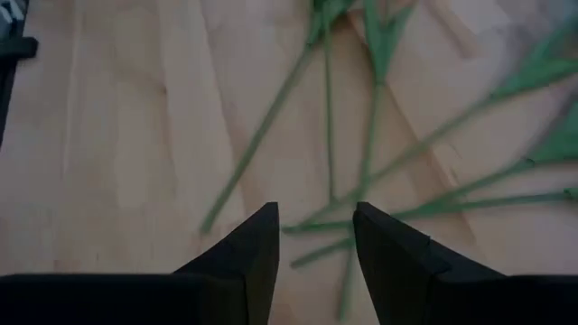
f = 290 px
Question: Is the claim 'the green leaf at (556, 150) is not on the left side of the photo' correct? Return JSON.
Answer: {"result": "yes"}

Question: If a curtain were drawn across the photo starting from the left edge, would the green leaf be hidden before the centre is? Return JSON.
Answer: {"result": "no"}

